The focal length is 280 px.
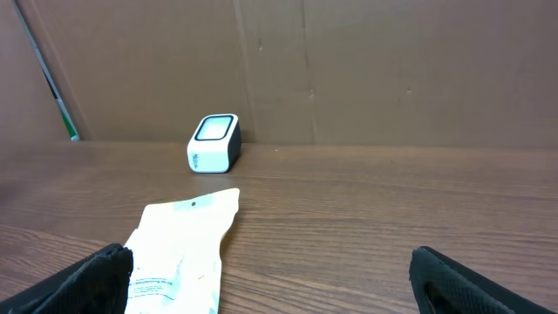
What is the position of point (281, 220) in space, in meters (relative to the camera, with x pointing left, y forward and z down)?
(-0.007, 0.415, 0.094)

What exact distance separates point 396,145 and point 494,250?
0.306 m

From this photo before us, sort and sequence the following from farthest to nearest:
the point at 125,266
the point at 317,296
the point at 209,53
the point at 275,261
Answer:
the point at 209,53 > the point at 275,261 > the point at 317,296 > the point at 125,266

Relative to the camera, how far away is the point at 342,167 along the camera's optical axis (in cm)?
53.6

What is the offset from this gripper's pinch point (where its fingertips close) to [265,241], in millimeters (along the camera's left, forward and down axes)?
(15, 283, 79)

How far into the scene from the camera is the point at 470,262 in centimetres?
30.5

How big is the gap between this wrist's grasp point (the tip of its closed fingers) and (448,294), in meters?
0.050

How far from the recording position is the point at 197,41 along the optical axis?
65.3cm

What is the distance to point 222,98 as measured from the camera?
694 mm

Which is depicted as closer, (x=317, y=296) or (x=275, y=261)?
(x=317, y=296)

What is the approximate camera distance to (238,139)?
62.5 cm

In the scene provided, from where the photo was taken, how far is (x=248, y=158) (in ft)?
2.061

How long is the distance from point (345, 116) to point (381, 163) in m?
0.133

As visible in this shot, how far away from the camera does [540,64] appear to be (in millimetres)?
455

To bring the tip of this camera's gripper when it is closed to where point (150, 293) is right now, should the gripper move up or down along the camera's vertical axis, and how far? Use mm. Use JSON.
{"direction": "down", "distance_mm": 103}

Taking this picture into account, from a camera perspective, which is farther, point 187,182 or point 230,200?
point 187,182

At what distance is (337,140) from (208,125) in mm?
287

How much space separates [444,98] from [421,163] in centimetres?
13.1

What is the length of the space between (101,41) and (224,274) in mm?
752

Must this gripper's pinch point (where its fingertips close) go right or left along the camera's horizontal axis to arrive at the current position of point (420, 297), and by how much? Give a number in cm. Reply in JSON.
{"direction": "right", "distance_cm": 4.6}

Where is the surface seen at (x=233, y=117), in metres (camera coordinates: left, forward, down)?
(0.094, 0.616, -0.084)

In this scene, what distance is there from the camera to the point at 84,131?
984mm

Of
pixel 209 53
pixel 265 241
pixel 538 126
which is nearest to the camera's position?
pixel 265 241

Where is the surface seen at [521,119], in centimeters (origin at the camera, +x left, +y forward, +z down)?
(-43.5, 49.7, -6.4)

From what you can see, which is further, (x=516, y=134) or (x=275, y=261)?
(x=516, y=134)

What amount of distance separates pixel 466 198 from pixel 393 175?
0.112 metres

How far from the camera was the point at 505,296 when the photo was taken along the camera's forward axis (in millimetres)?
61
